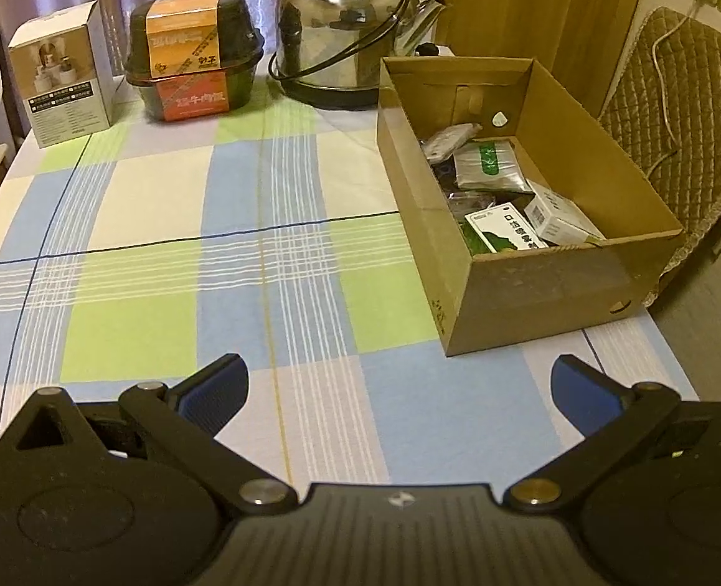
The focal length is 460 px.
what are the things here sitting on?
they're on a table covered with a blue, green and cream checked cloth.
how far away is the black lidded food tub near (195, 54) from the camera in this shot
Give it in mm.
about 533mm
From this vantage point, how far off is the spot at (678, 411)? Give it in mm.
about 77mm
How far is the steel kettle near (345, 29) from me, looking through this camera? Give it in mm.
about 557mm
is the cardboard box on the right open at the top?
yes, it's open
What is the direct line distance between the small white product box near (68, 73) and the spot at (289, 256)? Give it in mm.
about 443mm
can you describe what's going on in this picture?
a black gripper is reaching in over a table with a checked cloth. an open cardboard box holding small packets and boxes sits on the right. along the back there's a product box, a black food container with orange and red labels, and a shiny metal appliance.
